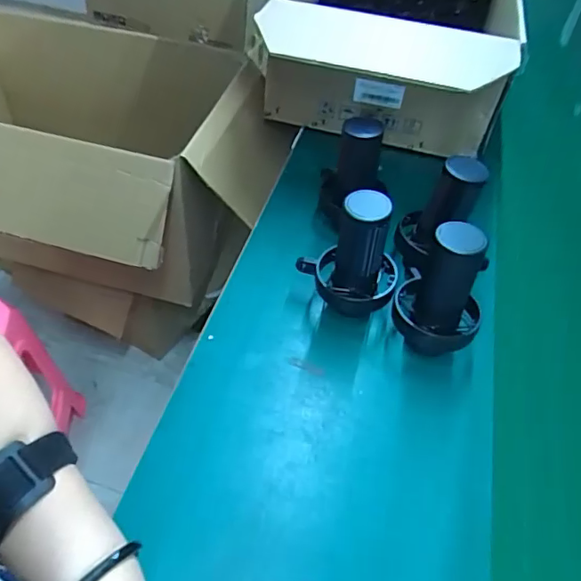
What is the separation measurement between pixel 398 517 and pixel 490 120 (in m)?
0.678

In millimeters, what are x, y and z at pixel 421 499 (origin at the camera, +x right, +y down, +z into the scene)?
(126, 203, 542)

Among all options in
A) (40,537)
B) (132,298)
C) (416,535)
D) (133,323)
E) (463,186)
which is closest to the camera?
(40,537)

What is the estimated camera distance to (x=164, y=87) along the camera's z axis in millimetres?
1329

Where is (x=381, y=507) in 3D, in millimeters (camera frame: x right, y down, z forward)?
(86, 210, 537)

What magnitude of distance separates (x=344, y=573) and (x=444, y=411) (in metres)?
0.215

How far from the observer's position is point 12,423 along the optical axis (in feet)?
0.974

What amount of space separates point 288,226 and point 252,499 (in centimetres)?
41.8

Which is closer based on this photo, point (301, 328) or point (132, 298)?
point (301, 328)

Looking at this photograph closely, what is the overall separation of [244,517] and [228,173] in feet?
2.202

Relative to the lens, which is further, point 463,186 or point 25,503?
point 463,186

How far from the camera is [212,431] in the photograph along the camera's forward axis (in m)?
0.569

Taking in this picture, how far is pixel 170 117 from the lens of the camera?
1.393 metres

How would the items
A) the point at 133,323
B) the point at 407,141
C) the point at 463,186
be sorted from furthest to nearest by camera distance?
the point at 133,323
the point at 407,141
the point at 463,186

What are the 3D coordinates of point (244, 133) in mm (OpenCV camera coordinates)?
(-90, -299, 999)

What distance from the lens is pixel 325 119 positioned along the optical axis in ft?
3.211

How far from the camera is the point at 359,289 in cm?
66.3

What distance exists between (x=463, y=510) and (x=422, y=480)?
0.147 ft

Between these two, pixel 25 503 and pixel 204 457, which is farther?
pixel 204 457

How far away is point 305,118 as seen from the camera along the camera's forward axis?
985mm

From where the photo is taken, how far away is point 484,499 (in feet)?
1.783

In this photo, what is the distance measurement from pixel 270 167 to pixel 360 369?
53.0 centimetres

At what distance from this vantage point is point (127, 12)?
6.141ft
